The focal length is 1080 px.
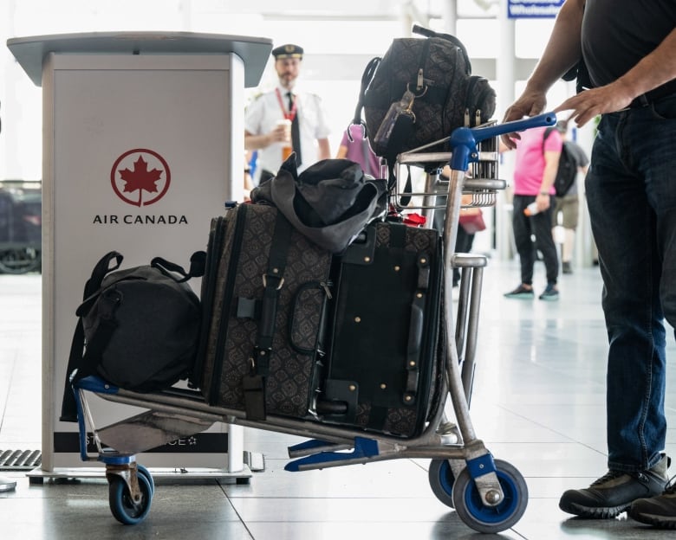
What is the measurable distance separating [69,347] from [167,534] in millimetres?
794

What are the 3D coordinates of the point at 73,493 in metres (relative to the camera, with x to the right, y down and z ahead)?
(-0.73, 0.62, 2.96)

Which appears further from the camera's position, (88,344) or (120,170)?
(120,170)

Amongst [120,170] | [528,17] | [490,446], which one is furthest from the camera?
[528,17]

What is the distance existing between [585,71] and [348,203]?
3.20ft

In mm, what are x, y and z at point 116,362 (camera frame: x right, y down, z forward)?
(-507, 211, 2473)

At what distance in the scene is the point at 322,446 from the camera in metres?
2.64

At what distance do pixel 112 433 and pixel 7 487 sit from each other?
53 centimetres

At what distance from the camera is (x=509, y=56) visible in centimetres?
1873

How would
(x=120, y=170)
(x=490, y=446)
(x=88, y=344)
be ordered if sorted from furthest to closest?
(x=490, y=446), (x=120, y=170), (x=88, y=344)

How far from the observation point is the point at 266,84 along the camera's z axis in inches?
714

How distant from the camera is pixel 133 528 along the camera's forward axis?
8.52 feet

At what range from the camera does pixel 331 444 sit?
2.64 metres

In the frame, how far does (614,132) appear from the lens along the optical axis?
2836 millimetres

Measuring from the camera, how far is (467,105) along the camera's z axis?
2.68 m

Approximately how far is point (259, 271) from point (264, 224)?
11 centimetres

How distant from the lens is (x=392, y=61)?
8.89 ft

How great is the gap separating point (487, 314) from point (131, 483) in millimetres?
6388

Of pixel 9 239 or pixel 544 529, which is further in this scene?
pixel 9 239

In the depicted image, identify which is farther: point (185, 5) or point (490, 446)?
point (185, 5)

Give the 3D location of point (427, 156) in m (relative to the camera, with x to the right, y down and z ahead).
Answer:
(0.22, -0.28, 2.65)

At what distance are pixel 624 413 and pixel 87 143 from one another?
5.50 feet

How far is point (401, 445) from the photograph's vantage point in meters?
2.55
